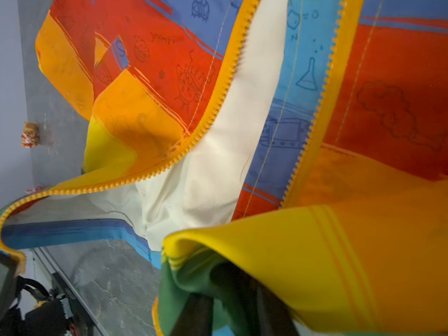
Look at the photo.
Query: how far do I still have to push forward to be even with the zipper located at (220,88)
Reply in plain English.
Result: Counting only the direction the gripper points, the zipper located at (220,88) is ahead of the jaw tips by 0.070 m.
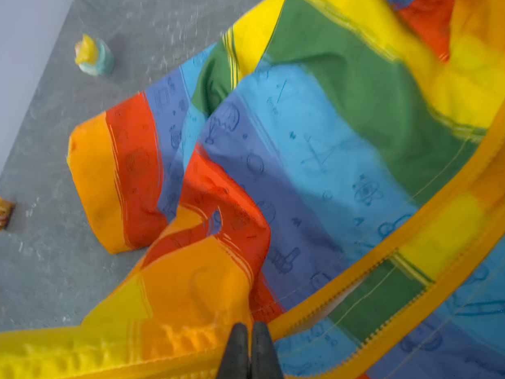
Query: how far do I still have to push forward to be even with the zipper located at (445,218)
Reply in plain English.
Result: Counting only the direction the gripper points, the zipper located at (445,218) is ahead of the jaw tips by 0.067 m.
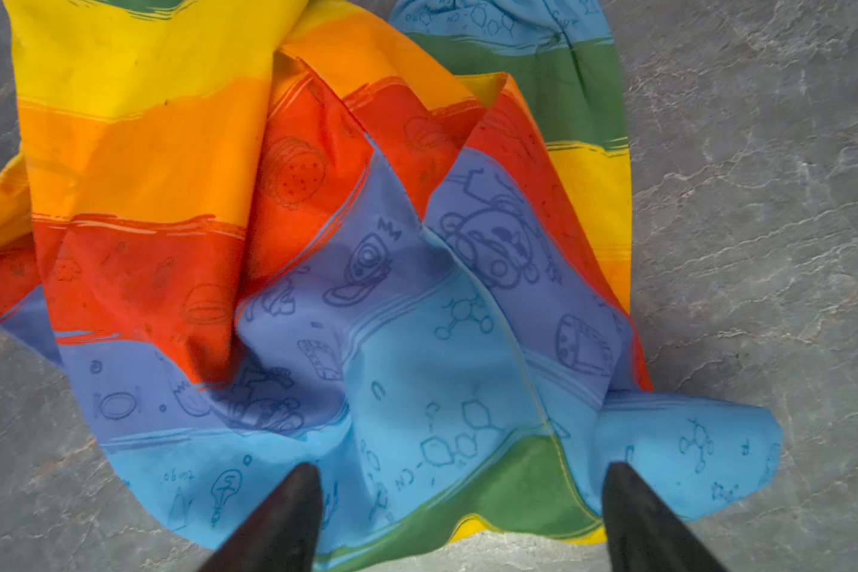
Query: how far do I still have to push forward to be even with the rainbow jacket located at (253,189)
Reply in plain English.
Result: Counting only the direction the gripper points, the rainbow jacket located at (253,189) is ahead of the jaw tips by 0.098 m.
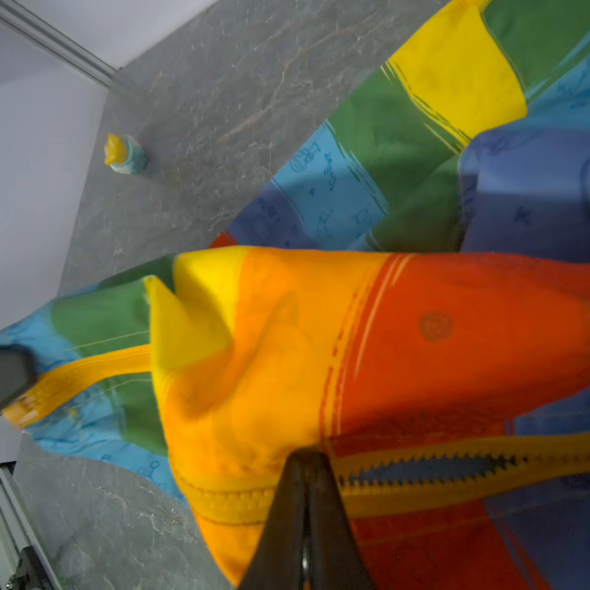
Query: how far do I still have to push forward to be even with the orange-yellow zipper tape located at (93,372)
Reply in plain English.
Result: Counting only the direction the gripper points, the orange-yellow zipper tape located at (93,372) is ahead of the jaw tips by 0.074 m.
